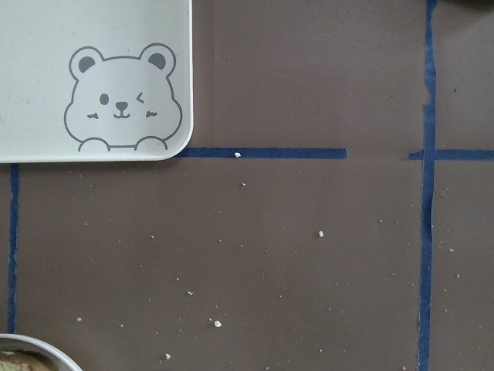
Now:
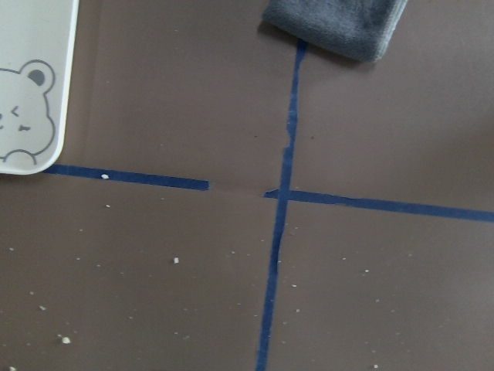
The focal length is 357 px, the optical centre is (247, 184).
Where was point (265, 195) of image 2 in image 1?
[409, 157]
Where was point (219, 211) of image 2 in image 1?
[361, 178]
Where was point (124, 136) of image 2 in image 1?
[253, 111]
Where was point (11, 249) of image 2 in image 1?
[152, 236]
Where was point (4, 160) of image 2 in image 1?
[135, 148]
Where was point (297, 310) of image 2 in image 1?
[458, 275]
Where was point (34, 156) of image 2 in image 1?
[164, 141]
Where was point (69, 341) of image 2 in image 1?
[220, 324]
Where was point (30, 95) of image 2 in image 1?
[153, 80]
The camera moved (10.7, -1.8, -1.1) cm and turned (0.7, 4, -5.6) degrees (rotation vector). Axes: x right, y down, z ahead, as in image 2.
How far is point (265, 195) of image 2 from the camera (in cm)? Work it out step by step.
Same point in image 1: (409, 157)
Lens distortion: small
With the camera's turn undone = (409, 157) rotated by (-0.7, -4, 5.6) degrees = (381, 176)
Shift in x = 381 - 265 = 116 px
Pixels from centre = 381 - 247 = 134 px
Depth = (focal length * move right - pixels from centre * move ahead) / shift = (357 * 10.7 - 134 * (-1.1)) / 116 = (3819.9 - (-147.4)) / 116 = 3967.3 / 116 = 34.2 cm
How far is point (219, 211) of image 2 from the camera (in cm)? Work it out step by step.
Same point in image 1: (361, 178)
Lens distortion: small
With the camera's turn undone = (361, 178) rotated by (-0.7, -4, 5.6) degrees = (334, 192)
Shift in x = 334 - 219 = 115 px
Pixels from centre = 334 - 247 = 87 px
Depth = (focal length * move right - pixels from centre * move ahead) / shift = (357 * 10.7 - 87 * (-1.1)) / 115 = (3819.9 - (-95.7)) / 115 = 3915.6 / 115 = 34.0 cm
